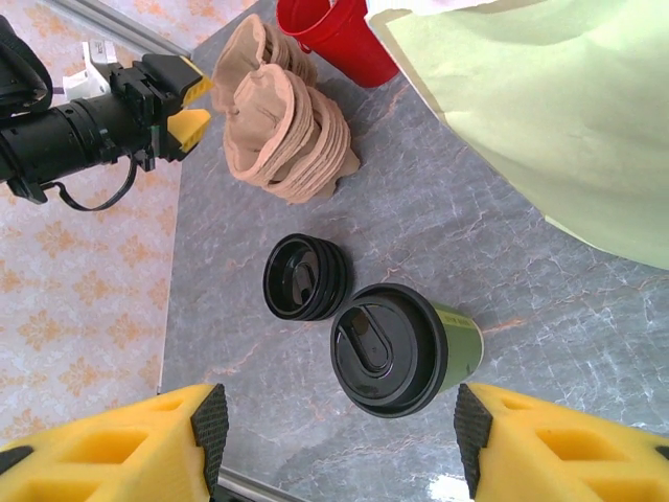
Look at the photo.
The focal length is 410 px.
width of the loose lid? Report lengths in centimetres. 9.7 centimetres
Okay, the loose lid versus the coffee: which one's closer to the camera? the coffee
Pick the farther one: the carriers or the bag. the carriers
